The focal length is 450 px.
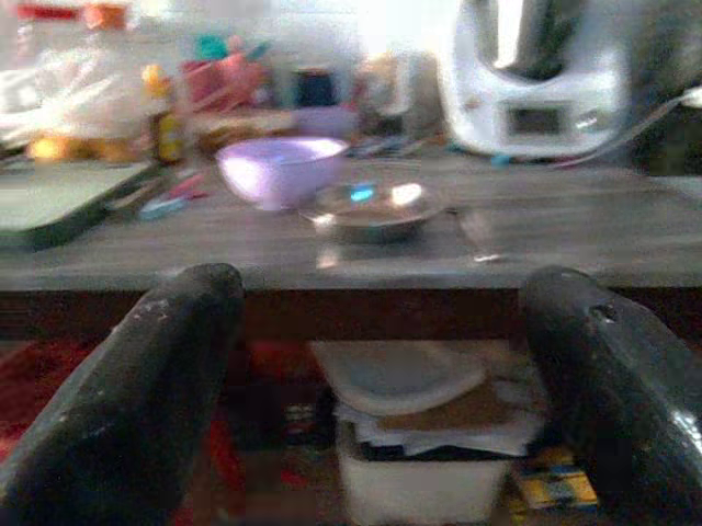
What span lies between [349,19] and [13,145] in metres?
0.625

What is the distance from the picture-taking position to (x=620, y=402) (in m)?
0.064

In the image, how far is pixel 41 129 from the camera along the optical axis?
60.7 centimetres

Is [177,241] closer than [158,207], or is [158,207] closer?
[177,241]

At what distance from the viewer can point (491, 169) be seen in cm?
66.8

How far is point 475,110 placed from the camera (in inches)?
27.99

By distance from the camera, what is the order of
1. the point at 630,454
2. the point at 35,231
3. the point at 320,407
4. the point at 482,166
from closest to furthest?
the point at 630,454, the point at 35,231, the point at 482,166, the point at 320,407

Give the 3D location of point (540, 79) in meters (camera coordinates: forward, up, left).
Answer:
(0.721, 0.296, -0.298)

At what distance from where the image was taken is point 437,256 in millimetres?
385

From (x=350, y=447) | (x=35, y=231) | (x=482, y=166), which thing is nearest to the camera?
(x=35, y=231)

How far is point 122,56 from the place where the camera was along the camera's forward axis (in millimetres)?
662

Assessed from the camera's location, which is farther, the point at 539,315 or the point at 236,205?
the point at 236,205

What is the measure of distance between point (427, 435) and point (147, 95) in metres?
0.719

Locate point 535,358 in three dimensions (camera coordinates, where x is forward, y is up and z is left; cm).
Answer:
(9.3, -2.1, -3.8)

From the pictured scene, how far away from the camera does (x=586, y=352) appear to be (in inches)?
2.82

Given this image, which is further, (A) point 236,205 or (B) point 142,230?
(A) point 236,205

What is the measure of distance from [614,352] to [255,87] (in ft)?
2.633

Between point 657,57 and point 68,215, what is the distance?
1005mm

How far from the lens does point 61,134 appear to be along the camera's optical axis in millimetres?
610

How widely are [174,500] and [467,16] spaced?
33.80 inches

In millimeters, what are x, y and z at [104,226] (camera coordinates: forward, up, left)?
(453, 35, 261)

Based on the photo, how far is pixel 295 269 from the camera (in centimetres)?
36.7

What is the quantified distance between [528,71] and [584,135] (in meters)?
0.140
